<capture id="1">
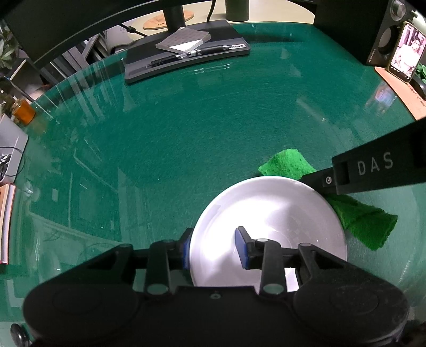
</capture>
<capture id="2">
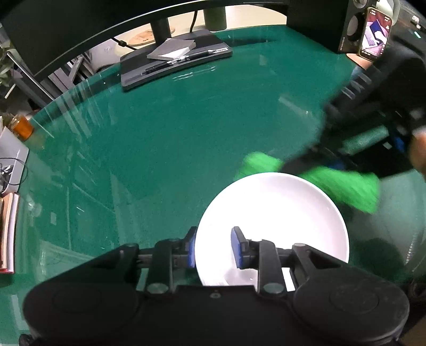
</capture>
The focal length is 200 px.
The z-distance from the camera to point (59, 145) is 0.250 metres.
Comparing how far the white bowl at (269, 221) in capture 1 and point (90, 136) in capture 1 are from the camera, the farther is point (90, 136) in capture 1.
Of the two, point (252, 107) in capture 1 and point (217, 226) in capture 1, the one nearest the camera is point (217, 226) in capture 1.
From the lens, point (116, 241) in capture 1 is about 0.170 metres away.
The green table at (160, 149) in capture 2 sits 0.222 metres from the camera.
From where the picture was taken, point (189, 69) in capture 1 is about 0.259 metres away.
